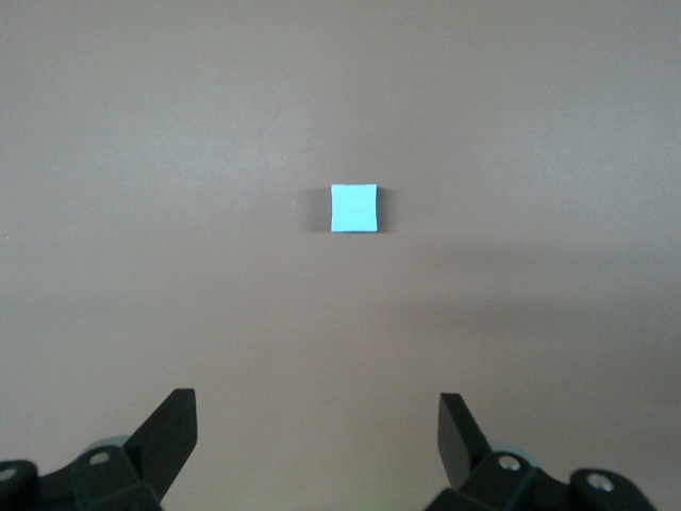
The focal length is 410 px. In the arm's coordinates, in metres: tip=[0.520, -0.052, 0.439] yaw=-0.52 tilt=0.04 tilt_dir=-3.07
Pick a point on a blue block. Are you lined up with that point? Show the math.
Blue block: at (353, 209)
Where the gripper would land: (346, 269)
Offset right in the picture ~ 0.012 m
Offset up in the picture ~ 0.088 m
Picture right, in the arm's axes = (cos(yaw), sin(yaw)) = (cos(-0.52), sin(-0.52)) = (0.868, -0.497)
Picture up, in the arm's axes = (-sin(yaw), cos(yaw)) = (0.497, 0.868)
Move = offset right * picture right + offset up * picture up = 0.012 * (0.868, -0.497) + 0.088 * (0.497, 0.868) = (0.054, 0.070) m
Target = tip + move = (0.520, -0.052) + (0.054, 0.070) = (0.574, 0.018) m
Distance to move = sqrt(0.054**2 + 0.070**2) = 0.088 m
Lined up (within 0.02 m)? 0.088 >= 0.02, so no
